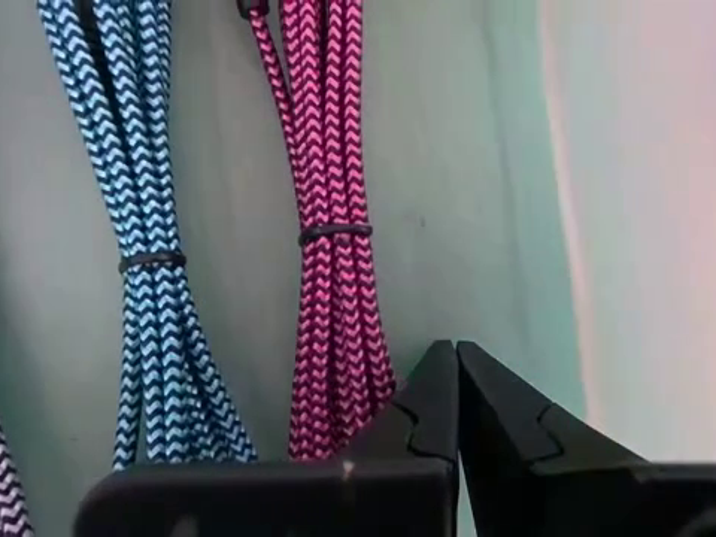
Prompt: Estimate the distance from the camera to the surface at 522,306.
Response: Roughly 114 mm.

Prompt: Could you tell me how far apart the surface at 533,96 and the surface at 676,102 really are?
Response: Looks like 43 mm.

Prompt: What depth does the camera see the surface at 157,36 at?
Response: About 102 mm from the camera.

